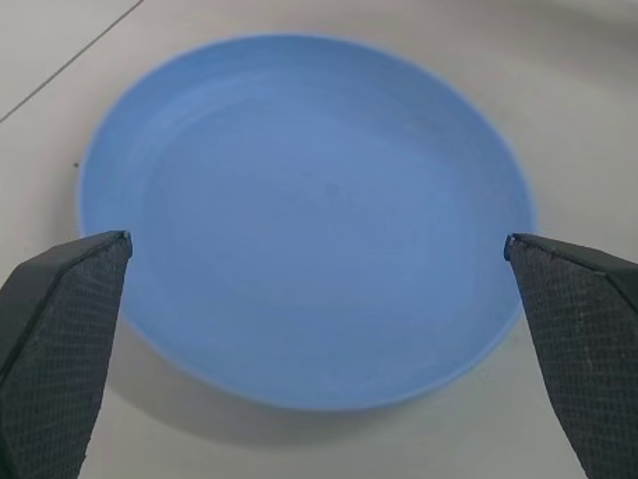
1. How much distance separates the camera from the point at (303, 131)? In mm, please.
Approx. 268 millimeters.
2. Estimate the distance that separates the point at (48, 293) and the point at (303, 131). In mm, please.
Approx. 209 millimeters.
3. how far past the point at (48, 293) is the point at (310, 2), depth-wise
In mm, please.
Approx. 271 millimeters.
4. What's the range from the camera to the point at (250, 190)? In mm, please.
Approx. 245 millimeters.
